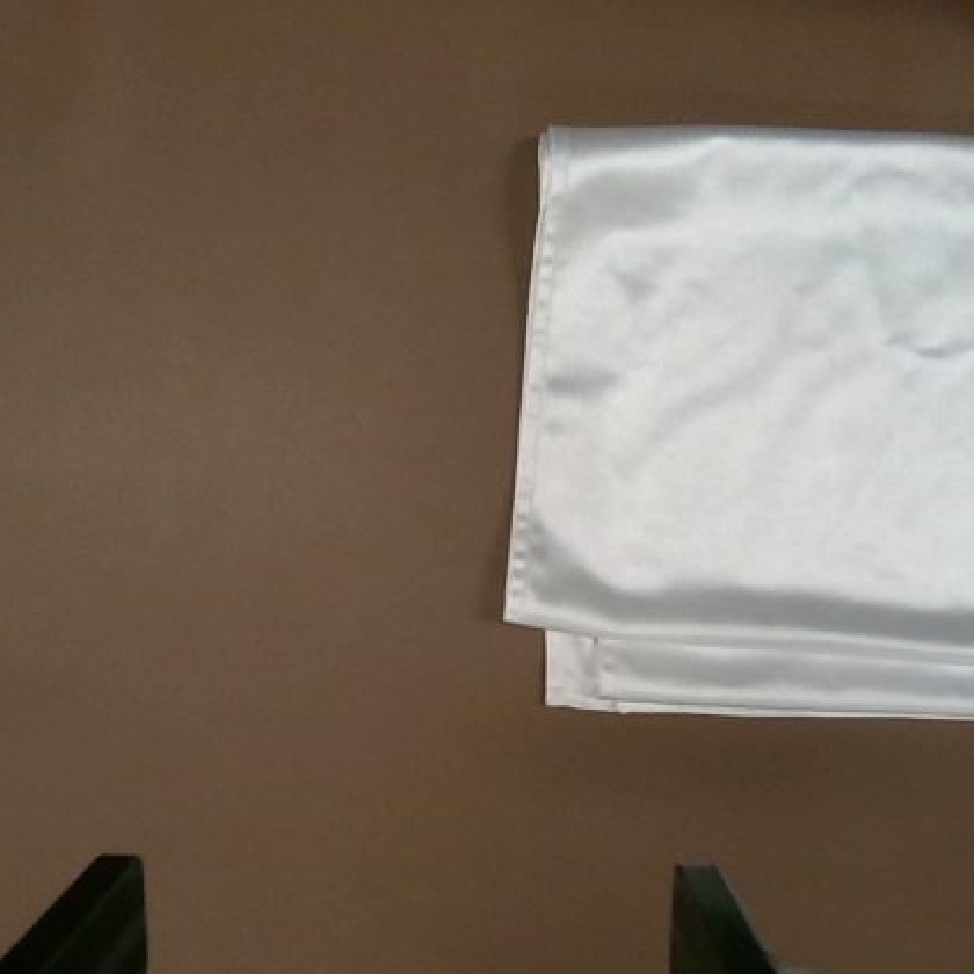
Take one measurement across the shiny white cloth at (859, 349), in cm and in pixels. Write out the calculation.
Actual size ≈ 35.7 cm
Edge pixels: (852, 713), (864, 135)
Size in pixels = √((864 - 852)² + (713 - 135)²) = 578 px
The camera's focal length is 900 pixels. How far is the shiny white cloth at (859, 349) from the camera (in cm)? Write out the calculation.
Distance from the camera = focal length × actual size / size in pixels = 900 × 35.7 / 578 = 55.6 cm
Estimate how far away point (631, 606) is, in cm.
56.1
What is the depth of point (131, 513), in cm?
57.0
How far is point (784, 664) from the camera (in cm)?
56.4
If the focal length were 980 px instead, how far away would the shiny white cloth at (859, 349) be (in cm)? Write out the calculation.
Distance from the camera = focal length × actual size / size in pixels = 980 × 35.7 / 578 = 60.5 cm
